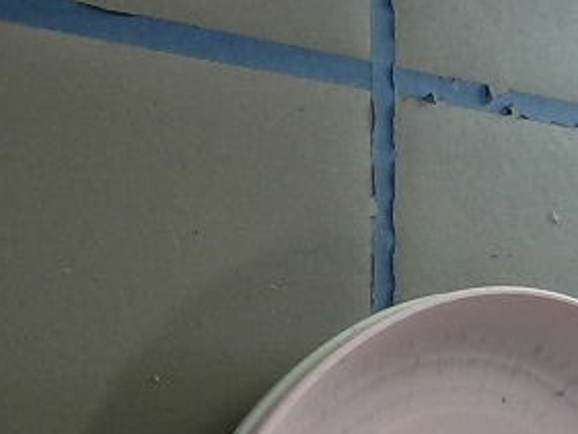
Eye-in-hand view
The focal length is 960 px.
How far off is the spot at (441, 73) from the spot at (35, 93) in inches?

5.7 inches

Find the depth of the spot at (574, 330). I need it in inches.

11.9 inches

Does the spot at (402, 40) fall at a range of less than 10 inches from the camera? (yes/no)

no

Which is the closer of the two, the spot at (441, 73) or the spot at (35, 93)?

the spot at (35, 93)

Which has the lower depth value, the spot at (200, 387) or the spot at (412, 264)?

the spot at (200, 387)

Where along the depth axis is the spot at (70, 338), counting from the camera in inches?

10.1 inches

